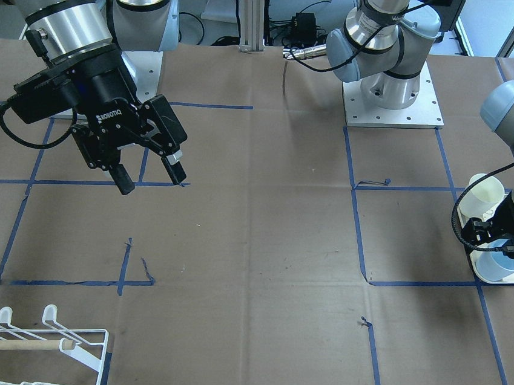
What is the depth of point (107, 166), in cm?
54.4
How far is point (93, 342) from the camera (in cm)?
77.5
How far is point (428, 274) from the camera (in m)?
0.882
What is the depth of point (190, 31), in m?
2.278
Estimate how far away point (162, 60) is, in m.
1.156
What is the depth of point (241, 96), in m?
1.105
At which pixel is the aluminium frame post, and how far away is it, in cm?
(251, 12), 109.0 cm
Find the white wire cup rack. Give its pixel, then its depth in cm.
(42, 378), 74.4 cm
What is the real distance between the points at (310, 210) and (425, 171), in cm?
30.7
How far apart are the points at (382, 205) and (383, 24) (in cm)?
37.7
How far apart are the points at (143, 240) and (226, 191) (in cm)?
21.0
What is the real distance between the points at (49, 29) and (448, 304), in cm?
80.0
